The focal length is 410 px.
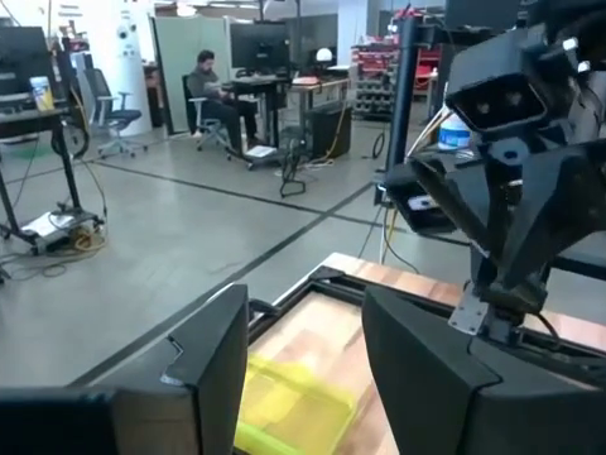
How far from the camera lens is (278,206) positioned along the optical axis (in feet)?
11.535

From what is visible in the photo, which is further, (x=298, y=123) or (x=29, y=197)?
(x=298, y=123)

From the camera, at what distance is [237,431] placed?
1.773 feet

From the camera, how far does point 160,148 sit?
5.192m

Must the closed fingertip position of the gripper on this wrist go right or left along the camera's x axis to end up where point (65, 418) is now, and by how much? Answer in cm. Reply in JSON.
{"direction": "left", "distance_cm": 2.1}

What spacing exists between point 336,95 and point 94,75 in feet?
9.330

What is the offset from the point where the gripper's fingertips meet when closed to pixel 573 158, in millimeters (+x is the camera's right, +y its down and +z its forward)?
(140, -56, 115)

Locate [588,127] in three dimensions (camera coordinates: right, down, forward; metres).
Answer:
(0.174, -0.062, 0.265)

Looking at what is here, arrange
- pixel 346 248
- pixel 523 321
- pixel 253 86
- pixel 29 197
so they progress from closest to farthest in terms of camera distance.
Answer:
pixel 523 321
pixel 346 248
pixel 29 197
pixel 253 86

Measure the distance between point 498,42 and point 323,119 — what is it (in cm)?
433.6

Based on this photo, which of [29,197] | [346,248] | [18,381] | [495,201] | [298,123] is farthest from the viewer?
[298,123]

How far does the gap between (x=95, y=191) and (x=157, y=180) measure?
63.2cm

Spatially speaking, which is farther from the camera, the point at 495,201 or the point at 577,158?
the point at 495,201

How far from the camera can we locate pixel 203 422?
6.0 centimetres

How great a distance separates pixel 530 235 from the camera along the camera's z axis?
0.225 meters

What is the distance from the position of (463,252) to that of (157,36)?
4282mm

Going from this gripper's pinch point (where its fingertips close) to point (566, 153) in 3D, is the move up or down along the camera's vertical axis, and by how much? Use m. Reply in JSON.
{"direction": "up", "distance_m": 0.059}

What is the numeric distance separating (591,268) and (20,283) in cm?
281.9

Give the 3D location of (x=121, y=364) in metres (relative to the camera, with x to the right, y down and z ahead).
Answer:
(-0.837, 0.631, 1.808)

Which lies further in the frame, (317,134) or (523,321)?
(317,134)

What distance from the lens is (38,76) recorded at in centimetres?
249.8

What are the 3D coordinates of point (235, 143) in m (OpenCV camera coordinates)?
(-0.766, -0.940, 4.541)

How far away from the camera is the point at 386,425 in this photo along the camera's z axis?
0.579 meters

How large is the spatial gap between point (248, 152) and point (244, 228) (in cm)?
154.0

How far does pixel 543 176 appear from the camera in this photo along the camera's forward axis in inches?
9.16

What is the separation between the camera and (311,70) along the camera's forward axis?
4.709 m

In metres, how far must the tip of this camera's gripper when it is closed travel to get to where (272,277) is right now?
2.434
